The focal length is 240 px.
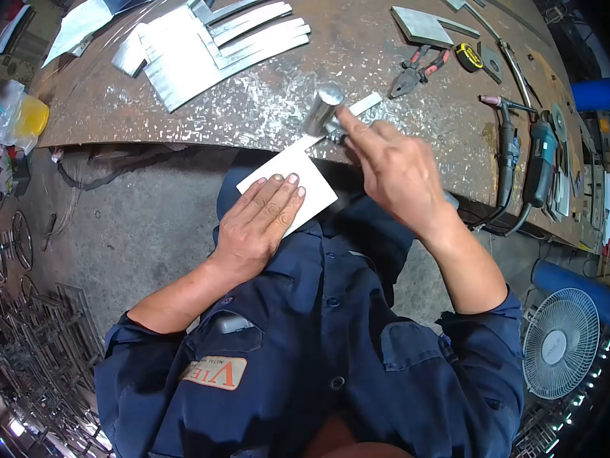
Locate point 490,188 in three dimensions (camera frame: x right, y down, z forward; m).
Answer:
(0.354, -0.075, 0.339)

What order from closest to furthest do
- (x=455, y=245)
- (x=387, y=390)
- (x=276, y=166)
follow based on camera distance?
(x=387, y=390), (x=455, y=245), (x=276, y=166)

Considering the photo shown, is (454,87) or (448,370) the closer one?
(448,370)

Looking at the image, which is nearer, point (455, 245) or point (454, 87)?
point (455, 245)

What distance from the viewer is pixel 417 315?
111.5 cm

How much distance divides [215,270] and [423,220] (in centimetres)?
27.1

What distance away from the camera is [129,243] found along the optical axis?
0.956 m

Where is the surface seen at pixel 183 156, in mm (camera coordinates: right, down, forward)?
(-533, -324, 903)

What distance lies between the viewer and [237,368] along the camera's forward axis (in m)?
0.192

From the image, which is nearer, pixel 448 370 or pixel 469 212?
pixel 448 370

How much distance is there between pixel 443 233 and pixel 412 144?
100 millimetres

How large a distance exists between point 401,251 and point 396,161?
0.385m

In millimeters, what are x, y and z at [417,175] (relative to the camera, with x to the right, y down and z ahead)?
(108, -51, 202)

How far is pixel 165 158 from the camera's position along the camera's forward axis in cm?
88.9

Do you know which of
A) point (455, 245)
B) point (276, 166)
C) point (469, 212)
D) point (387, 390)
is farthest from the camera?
point (469, 212)

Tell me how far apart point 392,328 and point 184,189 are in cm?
98.8

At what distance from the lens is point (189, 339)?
0.237 m

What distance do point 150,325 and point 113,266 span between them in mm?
1081

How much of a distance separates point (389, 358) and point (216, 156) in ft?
3.156

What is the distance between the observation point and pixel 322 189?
1.006ft

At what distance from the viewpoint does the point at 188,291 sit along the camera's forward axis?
0.301 metres

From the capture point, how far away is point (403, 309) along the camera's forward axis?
3.633ft

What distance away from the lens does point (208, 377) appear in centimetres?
18.4
